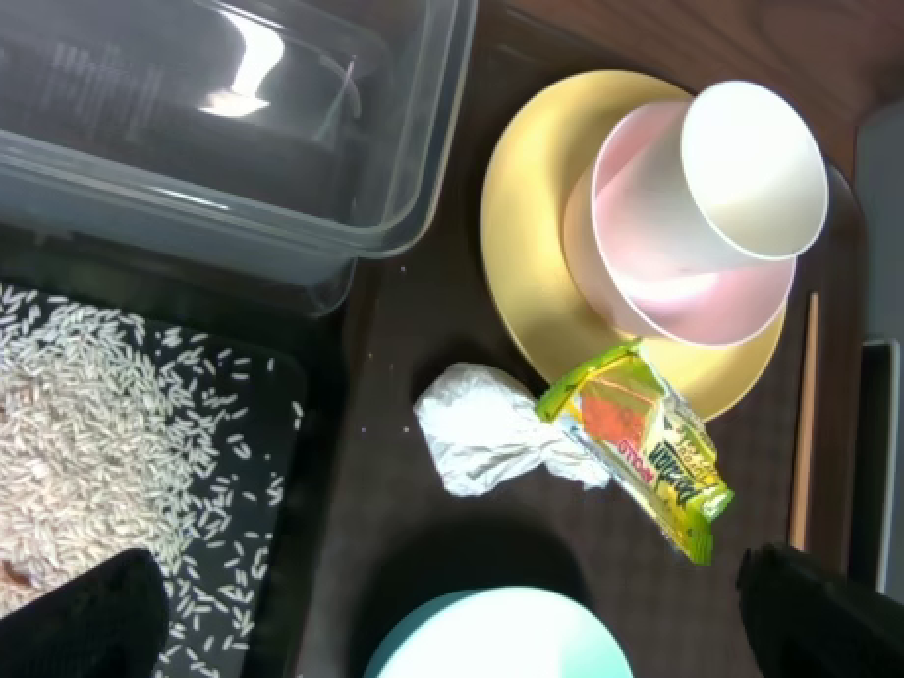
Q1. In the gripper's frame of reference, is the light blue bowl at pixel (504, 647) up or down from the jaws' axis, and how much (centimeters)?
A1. Moving 16.2 centimeters down aligns it.

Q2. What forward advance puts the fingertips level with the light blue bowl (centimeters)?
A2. Around 12.0 centimeters to go.

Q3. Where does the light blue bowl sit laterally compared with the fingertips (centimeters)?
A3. I'd say 2.4 centimeters right.

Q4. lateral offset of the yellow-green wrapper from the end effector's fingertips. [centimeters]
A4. Close to 7.3 centimeters right.

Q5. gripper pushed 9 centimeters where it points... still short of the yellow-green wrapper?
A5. Yep

